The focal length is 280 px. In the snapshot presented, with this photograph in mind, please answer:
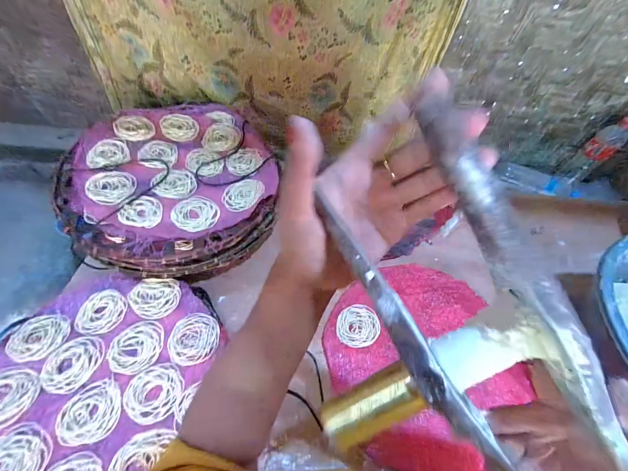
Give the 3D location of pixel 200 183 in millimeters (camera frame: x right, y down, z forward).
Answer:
(-219, -99, 545)

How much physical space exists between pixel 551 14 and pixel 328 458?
0.99m

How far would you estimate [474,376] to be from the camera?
188 millimetres

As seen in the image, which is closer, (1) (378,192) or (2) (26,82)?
(1) (378,192)

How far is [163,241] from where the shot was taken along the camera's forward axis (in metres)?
0.47

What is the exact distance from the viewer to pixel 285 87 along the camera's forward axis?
690 mm

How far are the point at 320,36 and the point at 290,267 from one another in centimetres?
58.8

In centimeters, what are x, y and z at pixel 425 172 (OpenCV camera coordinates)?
(7.7, -4.3, 19.5)

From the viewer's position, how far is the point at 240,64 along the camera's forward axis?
0.65 meters

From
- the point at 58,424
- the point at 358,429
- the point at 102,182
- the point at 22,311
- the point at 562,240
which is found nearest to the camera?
the point at 358,429

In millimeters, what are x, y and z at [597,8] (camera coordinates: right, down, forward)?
(612, -491, 613)

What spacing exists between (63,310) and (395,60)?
0.82 metres

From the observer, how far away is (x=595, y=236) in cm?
66.3

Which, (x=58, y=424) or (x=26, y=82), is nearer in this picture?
(x=58, y=424)

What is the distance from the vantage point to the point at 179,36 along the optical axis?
618 millimetres

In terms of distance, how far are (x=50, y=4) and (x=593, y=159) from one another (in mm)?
1508

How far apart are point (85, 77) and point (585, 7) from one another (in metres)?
1.30

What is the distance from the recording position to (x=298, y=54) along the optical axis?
2.037ft

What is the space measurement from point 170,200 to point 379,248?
436mm

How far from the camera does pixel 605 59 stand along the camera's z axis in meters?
0.69

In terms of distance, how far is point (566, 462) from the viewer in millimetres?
235

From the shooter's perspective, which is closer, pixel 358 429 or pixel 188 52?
pixel 358 429

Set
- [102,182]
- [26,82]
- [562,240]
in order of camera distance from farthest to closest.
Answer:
[26,82]
[562,240]
[102,182]
